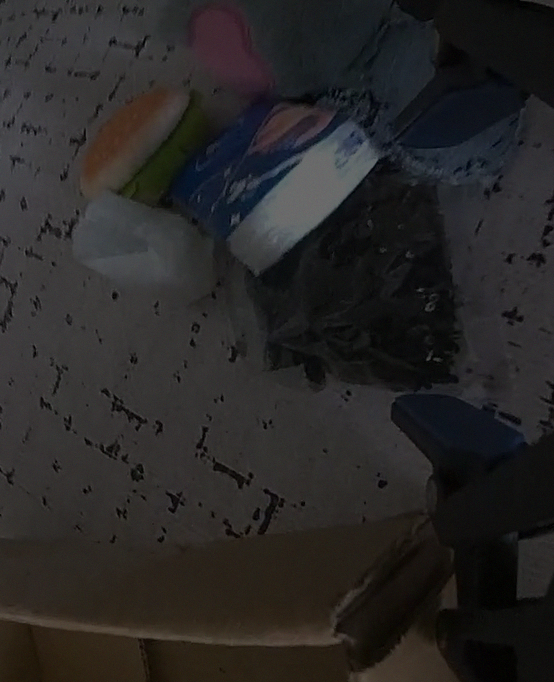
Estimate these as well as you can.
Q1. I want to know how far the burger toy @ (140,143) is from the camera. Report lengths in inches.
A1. 8.5

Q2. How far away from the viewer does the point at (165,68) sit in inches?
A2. 10.9

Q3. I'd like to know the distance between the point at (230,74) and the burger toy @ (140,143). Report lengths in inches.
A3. 1.6

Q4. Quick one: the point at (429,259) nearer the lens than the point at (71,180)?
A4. Yes

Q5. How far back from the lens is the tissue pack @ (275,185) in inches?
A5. 6.6

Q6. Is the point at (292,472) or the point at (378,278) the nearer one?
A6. point at (378,278)

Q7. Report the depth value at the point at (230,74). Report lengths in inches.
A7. 8.2

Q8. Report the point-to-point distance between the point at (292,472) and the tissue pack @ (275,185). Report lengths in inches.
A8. 3.6

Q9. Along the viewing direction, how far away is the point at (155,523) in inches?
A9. 8.8

